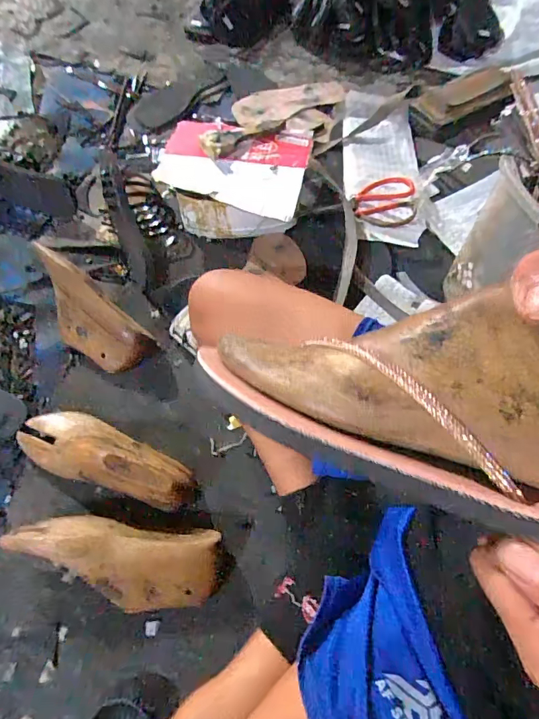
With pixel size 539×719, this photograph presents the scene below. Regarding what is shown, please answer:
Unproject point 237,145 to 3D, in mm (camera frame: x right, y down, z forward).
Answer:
(-49, -329, 646)

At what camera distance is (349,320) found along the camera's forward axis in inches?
18.61

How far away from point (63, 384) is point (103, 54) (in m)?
0.747

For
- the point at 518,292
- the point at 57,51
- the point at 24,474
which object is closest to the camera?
the point at 518,292

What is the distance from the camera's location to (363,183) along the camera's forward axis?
726 mm

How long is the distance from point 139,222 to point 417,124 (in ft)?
1.831

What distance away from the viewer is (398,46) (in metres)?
0.995

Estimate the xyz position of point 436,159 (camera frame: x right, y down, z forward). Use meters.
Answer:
(0.267, -0.319, 0.672)

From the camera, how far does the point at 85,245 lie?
66.7 cm

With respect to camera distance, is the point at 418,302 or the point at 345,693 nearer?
the point at 345,693

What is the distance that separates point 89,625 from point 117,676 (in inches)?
2.36

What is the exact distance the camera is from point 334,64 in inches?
39.62

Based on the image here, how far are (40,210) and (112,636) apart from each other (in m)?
0.616

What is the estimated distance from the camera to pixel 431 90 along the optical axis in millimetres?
865

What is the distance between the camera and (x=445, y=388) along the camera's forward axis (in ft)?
0.621

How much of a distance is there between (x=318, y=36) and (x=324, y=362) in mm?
1034

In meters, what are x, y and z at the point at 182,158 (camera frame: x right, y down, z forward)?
(-0.131, -0.302, 0.633)

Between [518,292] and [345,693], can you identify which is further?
[345,693]

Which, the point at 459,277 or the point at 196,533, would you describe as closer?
the point at 196,533

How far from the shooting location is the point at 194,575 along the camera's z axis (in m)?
0.454

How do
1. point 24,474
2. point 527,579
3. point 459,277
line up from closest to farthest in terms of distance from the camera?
point 527,579
point 24,474
point 459,277

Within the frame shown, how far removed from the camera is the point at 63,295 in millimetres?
590

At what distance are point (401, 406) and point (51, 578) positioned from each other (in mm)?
482
